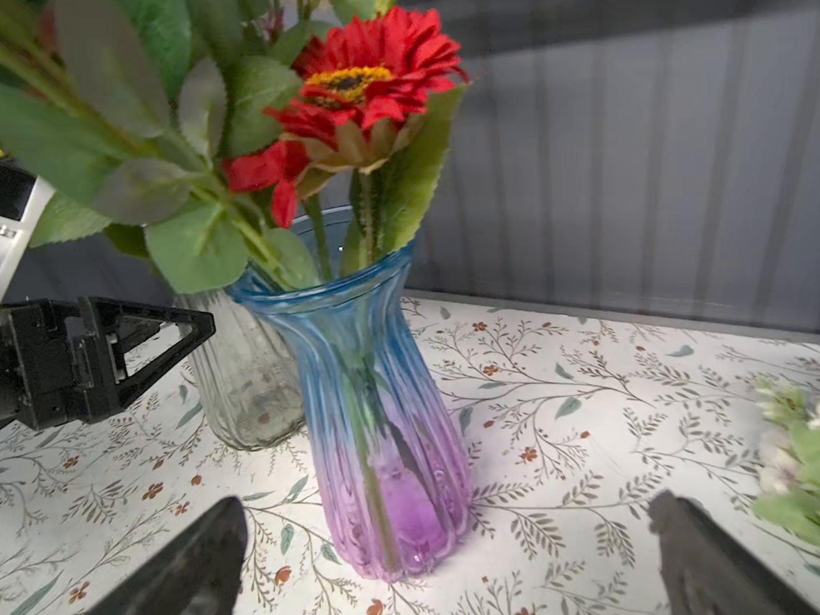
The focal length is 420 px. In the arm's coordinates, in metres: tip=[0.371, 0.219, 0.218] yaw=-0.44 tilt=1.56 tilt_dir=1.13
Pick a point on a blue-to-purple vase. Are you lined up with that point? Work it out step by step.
Blue-to-purple vase: pixel (391, 435)
Going straight down, the gripper lands: below the image
Offset right in the image ~ -0.045 m
Offset up in the image ~ 0.110 m
Image right, in the arm's axes = (cos(yaw), sin(yaw)) = (cos(-0.44), sin(-0.44)) = (0.905, -0.426)
Image up, in the arm's axes = (-sin(yaw), cos(yaw)) = (0.426, 0.905)
Move = offset right * image right + offset up * image up = -0.045 * (0.905, -0.426) + 0.110 * (0.426, 0.905) = (0.006, 0.119) m
New position = tip + move = (0.371, 0.219) + (0.006, 0.119) = (0.377, 0.338) m
Distance to move = sqrt(0.006**2 + 0.119**2) = 0.119 m
Lined up (within 0.02 m)? 0.119 >= 0.02, so no
